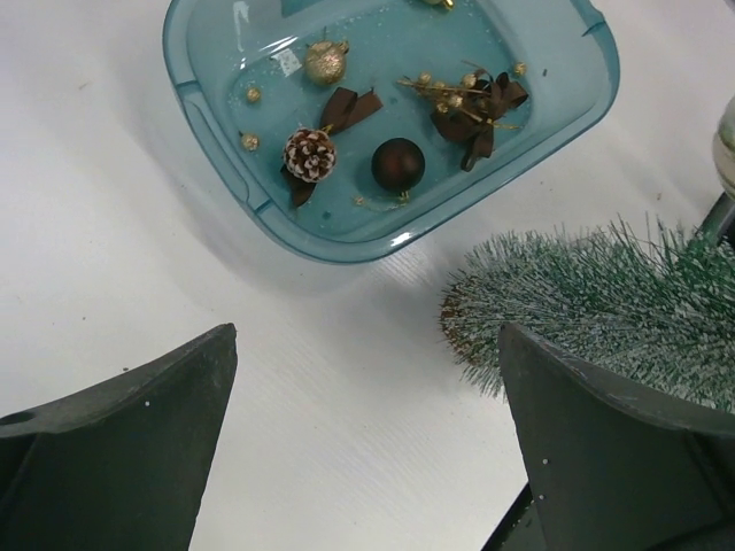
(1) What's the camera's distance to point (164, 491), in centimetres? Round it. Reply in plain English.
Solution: Point (164, 491) sits about 10cm away.
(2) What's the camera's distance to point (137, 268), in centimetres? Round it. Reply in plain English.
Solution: Point (137, 268) sits about 36cm away.
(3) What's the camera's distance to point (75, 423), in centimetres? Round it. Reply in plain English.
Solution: Point (75, 423) sits about 7cm away.
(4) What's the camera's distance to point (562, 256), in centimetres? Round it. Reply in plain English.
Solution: Point (562, 256) sits about 30cm away.
